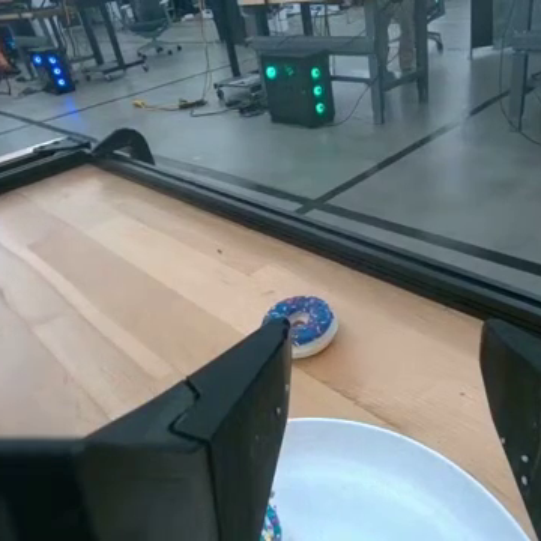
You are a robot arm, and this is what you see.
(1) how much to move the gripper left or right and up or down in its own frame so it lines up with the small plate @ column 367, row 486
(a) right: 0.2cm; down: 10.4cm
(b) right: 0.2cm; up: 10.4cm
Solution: a
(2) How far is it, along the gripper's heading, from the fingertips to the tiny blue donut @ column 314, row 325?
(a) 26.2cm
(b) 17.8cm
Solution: b
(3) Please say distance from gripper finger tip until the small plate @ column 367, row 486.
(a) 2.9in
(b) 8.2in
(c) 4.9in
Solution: c
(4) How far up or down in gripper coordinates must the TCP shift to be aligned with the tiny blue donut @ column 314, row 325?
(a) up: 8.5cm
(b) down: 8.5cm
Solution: b
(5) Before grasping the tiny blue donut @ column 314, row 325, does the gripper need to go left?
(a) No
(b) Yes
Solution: b
